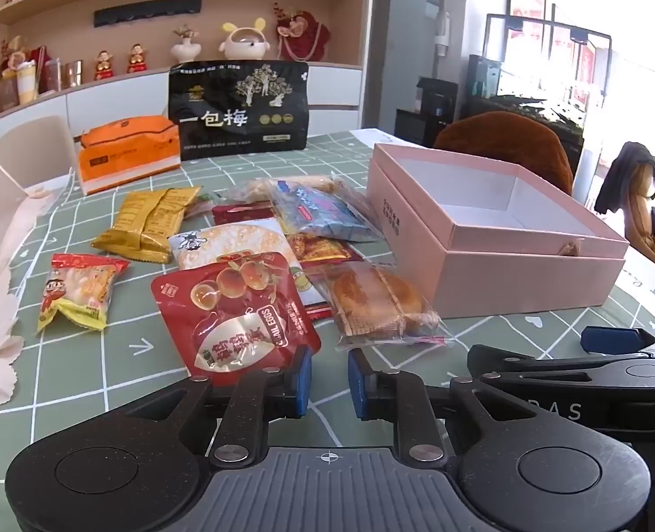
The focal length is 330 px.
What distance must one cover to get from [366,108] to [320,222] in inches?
126.94

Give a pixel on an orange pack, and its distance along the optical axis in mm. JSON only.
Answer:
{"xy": [127, 153], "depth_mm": 374}

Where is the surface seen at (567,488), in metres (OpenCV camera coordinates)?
(0.045, 0.041, 0.038)

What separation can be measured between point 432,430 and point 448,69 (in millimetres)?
2616

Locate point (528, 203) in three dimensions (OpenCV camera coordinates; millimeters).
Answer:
(249, -79, 349)

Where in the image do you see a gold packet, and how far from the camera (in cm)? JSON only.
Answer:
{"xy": [151, 223], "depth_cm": 24.5}

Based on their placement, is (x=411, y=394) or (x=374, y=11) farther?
(x=374, y=11)

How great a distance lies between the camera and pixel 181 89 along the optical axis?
0.44 metres

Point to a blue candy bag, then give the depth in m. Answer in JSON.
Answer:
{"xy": [323, 212], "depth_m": 0.268}

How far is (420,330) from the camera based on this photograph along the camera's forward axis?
174mm

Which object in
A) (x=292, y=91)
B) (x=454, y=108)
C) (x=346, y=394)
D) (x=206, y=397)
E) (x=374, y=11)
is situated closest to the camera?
(x=206, y=397)

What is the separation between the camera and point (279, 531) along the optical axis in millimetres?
38

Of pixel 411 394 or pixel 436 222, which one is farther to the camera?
pixel 436 222

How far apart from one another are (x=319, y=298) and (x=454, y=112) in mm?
2383

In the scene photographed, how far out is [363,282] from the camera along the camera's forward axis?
195 mm

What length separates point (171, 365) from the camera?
0.16m

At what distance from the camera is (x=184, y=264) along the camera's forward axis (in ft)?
0.65

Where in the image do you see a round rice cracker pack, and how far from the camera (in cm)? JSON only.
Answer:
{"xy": [235, 243], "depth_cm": 22.1}

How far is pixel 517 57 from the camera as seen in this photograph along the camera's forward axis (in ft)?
7.06

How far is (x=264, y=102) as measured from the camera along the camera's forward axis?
501mm

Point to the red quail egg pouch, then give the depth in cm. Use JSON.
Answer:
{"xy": [235, 311], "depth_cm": 16.5}

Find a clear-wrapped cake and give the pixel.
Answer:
[378, 302]

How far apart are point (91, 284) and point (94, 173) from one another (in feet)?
0.89
